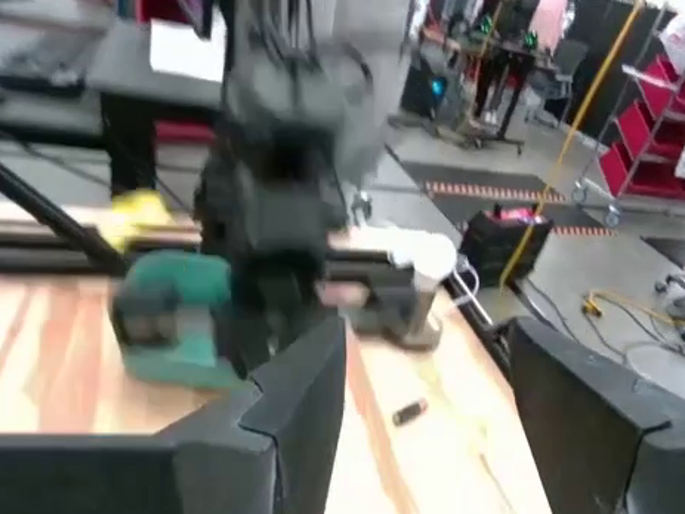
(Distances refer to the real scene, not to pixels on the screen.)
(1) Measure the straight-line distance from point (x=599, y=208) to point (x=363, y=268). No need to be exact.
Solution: 393 centimetres.
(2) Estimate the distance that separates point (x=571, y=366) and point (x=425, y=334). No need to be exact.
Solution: 60 centimetres.
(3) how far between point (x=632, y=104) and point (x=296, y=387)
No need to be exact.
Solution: 447 centimetres.
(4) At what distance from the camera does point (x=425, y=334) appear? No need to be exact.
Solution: 66 centimetres.
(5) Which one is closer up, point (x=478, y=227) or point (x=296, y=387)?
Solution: Point (x=296, y=387).
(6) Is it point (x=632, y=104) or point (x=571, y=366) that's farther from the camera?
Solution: Point (x=632, y=104).
